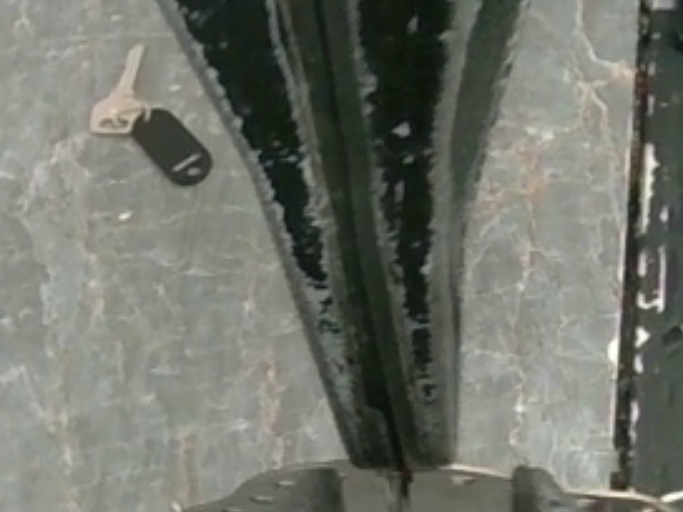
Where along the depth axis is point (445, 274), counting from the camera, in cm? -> 10.8 centimeters
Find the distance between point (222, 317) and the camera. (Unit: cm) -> 47.0 centimeters
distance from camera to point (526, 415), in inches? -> 16.8 inches
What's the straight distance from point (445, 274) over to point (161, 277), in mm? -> 388 millimeters
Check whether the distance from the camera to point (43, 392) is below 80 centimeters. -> yes
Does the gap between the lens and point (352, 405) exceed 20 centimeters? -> no
